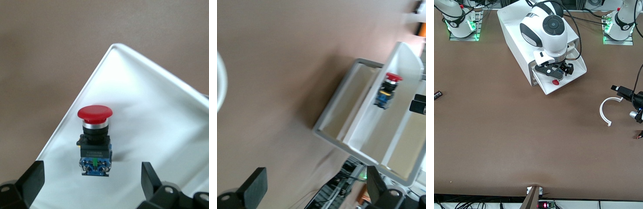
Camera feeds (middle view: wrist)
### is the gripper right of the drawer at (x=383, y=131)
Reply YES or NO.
NO

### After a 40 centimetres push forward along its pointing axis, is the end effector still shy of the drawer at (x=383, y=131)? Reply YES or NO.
NO

